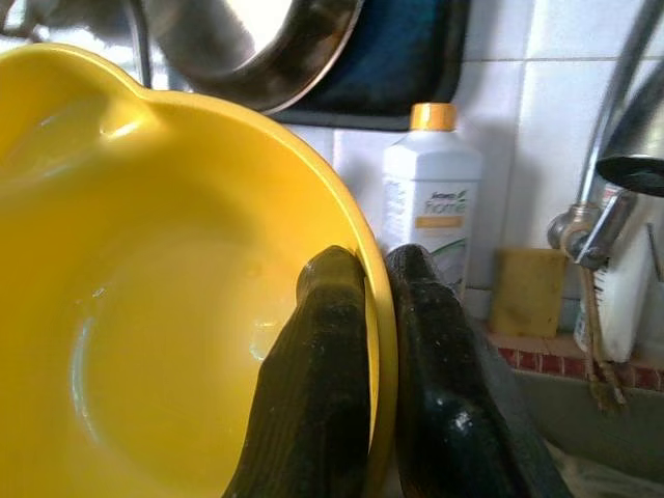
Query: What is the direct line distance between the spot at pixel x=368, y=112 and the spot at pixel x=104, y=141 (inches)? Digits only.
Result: 13.0
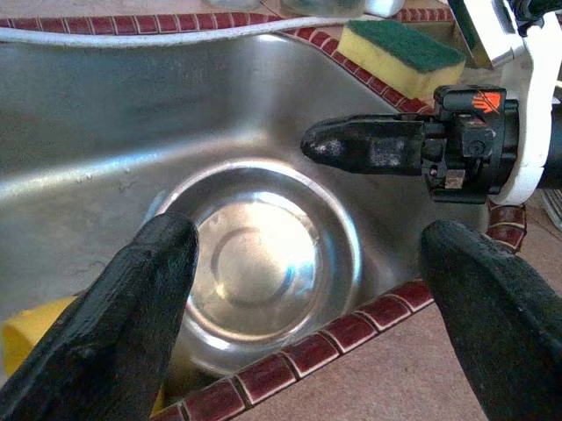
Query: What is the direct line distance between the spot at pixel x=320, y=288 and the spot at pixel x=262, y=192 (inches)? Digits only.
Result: 5.2
